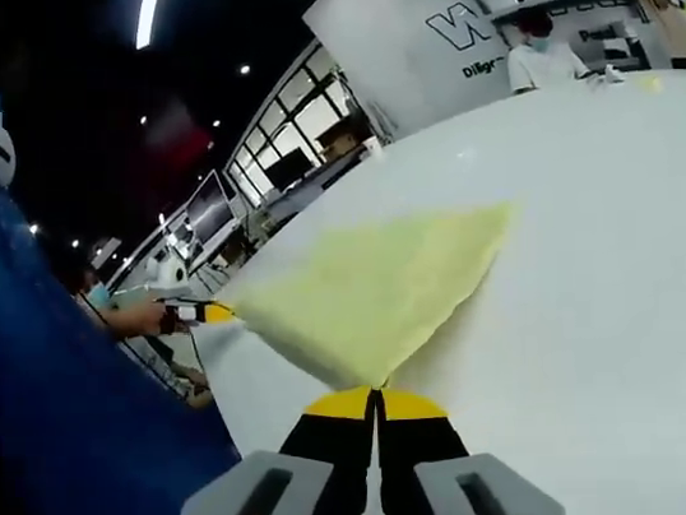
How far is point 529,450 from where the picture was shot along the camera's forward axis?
7.9 cm

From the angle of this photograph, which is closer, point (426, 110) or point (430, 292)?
point (430, 292)

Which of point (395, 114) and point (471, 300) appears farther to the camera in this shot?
point (395, 114)

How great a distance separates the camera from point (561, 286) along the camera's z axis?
137mm

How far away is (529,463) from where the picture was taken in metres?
0.074

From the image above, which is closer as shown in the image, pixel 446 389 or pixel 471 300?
pixel 446 389

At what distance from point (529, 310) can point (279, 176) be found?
3.378 meters

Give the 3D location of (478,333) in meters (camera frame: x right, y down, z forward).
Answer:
(0.090, 0.051, 0.159)

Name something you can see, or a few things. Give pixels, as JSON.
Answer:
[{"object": "white table", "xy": [620, 265]}]

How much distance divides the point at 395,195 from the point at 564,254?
14.65 inches

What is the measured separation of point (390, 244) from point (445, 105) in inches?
108.35

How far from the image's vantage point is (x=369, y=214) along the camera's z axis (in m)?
0.503

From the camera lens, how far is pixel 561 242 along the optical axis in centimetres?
16.3

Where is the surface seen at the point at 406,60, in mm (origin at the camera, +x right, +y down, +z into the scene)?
(598, -2070, 2215)

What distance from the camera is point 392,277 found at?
26.3cm

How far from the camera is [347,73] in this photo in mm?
2574

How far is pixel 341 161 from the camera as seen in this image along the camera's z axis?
8.633 feet

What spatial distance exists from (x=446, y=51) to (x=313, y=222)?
2.519m
